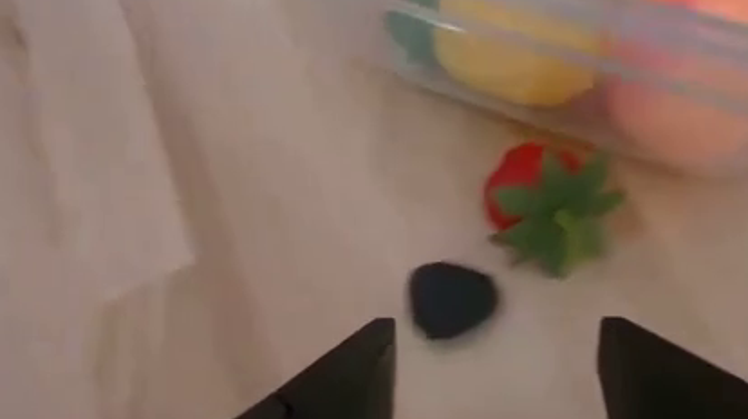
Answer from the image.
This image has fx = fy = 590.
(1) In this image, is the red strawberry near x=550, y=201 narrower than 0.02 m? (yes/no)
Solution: No.
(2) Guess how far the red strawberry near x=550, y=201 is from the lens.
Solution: It's roughly 0.175 m from the lens.
